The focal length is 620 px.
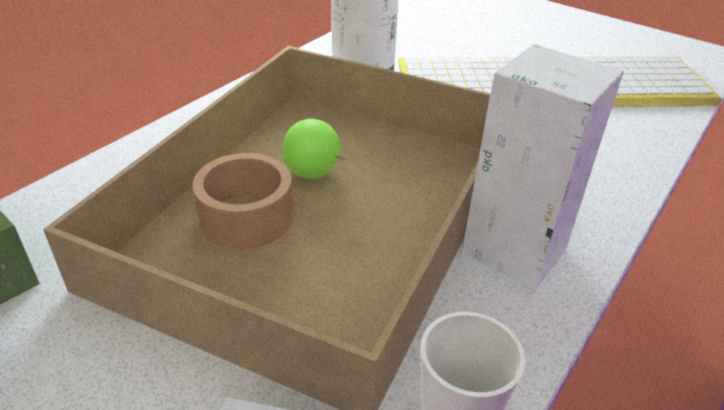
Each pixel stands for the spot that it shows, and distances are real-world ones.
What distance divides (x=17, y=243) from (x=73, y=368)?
12.1 centimetres

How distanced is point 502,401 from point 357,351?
0.101 m

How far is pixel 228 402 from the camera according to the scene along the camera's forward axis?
1.367ft

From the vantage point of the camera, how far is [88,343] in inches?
20.09

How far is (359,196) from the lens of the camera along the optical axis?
668 millimetres

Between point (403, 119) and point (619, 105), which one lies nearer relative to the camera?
point (403, 119)

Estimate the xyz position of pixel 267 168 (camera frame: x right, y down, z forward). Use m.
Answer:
(-0.098, -0.038, 0.636)

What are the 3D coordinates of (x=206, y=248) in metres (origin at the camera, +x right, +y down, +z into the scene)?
(-0.152, 0.042, 0.599)

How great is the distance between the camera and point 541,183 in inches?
19.98

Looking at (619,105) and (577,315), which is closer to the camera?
(577,315)

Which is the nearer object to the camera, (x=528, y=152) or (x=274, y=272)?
(x=528, y=152)

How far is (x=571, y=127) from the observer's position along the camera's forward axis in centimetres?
46.6

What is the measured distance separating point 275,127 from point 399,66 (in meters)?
0.237

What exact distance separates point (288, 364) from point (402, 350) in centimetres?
9.3

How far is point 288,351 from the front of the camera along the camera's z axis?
1.487 feet

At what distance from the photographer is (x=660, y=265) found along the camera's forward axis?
5.345 feet

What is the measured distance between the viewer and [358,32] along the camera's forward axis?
779 mm
